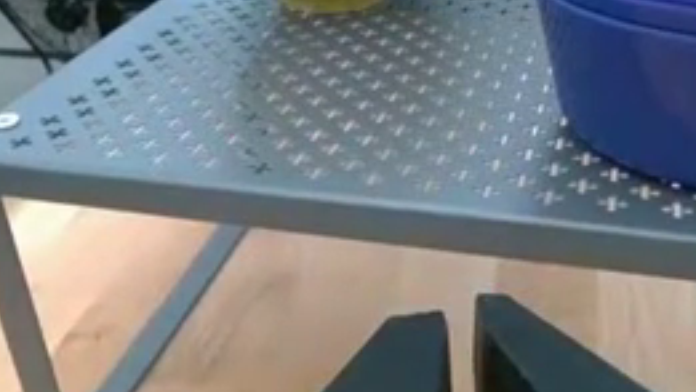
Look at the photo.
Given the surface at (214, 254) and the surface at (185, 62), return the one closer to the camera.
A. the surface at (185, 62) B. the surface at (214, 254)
A

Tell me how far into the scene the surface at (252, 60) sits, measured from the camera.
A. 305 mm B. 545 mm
A

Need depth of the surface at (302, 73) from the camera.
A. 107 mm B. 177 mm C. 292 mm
C

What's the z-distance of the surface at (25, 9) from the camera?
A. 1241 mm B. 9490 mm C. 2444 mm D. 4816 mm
C

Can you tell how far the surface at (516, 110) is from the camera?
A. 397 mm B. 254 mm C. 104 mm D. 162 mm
B

